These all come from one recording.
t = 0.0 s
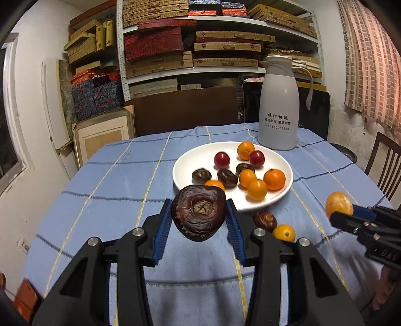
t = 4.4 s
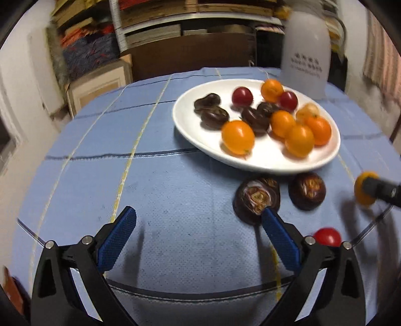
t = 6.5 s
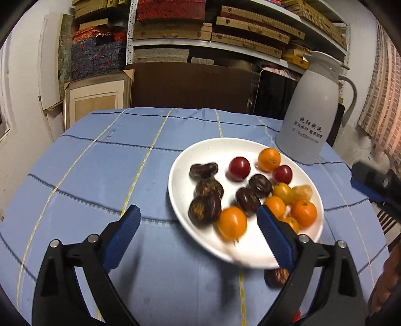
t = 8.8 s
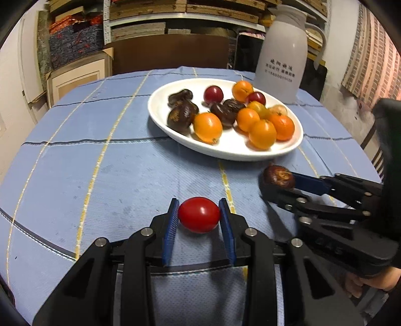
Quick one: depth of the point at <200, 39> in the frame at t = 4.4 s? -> The camera is 77.5 cm from the point at <200, 39> in the frame at t = 4.4 s.
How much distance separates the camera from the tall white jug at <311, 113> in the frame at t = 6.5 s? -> Approximately 27.4 cm.
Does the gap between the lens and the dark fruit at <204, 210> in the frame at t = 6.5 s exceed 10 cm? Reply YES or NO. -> YES
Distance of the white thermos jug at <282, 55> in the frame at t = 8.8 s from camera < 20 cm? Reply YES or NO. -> NO
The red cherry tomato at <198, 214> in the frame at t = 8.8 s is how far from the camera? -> I'd say 10.3 cm.
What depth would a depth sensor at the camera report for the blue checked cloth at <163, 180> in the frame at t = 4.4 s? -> The depth is 17.0 cm.
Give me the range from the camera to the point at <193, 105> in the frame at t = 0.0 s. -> About 112.3 cm from the camera.
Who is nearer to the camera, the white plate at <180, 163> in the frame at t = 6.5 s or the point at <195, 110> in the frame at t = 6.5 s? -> The nearer one is the white plate at <180, 163> in the frame at t = 6.5 s.
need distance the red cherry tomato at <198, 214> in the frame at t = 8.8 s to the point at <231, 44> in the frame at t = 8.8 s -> Estimated: 120.2 cm.
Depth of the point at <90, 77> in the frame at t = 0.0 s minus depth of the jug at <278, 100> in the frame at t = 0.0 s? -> By about 62.4 cm.
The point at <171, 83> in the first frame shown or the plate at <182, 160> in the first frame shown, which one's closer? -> The plate at <182, 160> in the first frame shown is closest.
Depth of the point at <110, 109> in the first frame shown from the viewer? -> The point at <110, 109> in the first frame shown sits about 114.4 cm away.
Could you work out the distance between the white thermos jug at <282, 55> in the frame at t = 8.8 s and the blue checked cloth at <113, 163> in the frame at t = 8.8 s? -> The distance is about 42.9 cm.
